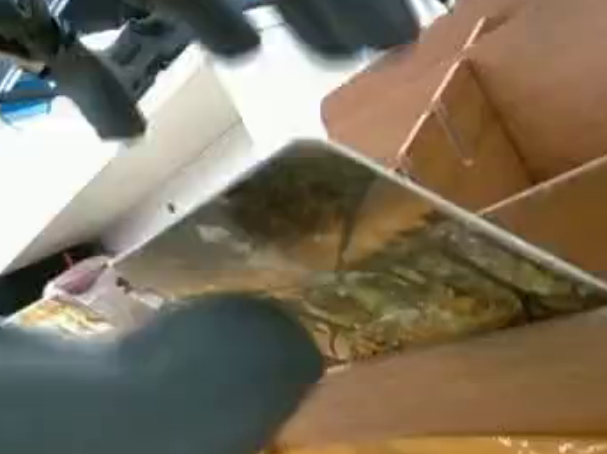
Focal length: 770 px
As seen in the photo, which lies farther from the camera: the surface at <570, 304> or the surface at <363, 133>?
The surface at <363, 133>.
What's the camera's distance to the surface at <386, 343> in cm? Round it. Write numbers in words.
Twelve centimetres.
How far is the surface at <367, 389> from where the picture was taken in cm? Round it. Write numbers in words.
Thirteen centimetres.
Find the depth of the surface at <229, 225>. Measure in cm. Round it. Write numbers in words.
Ten centimetres.
What's farther from the viewpoint: the surface at <588, 246> or the surface at <524, 338>?
The surface at <588, 246>.
Distance, the surface at <363, 133> to the surface at <386, 343> in cm? Round it. Write numbers in words.
Seventeen centimetres.
